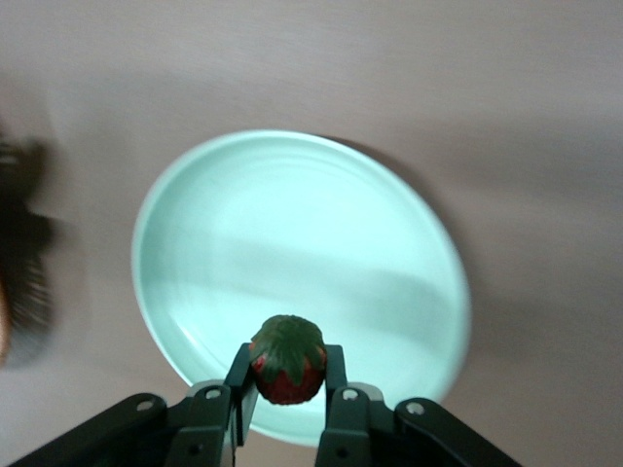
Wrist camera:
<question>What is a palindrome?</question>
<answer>A palindrome is a word or phrase that reads the same forwards and backwards, such as "level".</answer>
<question>Find the distance between the plate @ (224, 243) and the camera. In centimetres, please.</question>
<answer>About 23.9 centimeters</answer>
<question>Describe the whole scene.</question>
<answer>A black gripper holds a red strawberry with a green leafy top above a pale turquoise plate. The plate rests on a plain greyish-beige surface. At the left edge there is a dark, blurry, bristly object that is only partly in view.</answer>
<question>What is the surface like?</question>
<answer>It is a plain, smooth, greyish-beige surface.</answer>
<question>What's the camera depth reading for the strawberry @ (288, 361)? In centimetres, please.</question>
<answer>About 13.3 centimeters</answer>
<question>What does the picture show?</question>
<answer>It shows a black gripper holding a strawberry over a pale turquoise plate.</answer>
